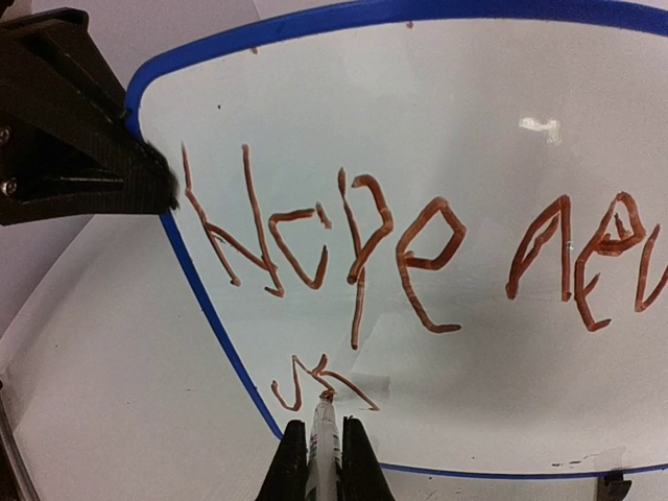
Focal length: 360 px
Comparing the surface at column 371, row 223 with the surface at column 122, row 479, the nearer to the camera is the surface at column 371, row 223.
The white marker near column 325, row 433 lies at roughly 0.093 m from the camera.
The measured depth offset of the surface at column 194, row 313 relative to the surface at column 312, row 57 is 0.237 m.
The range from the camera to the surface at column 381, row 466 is 0.179 m.
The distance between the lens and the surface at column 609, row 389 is 0.097 m.
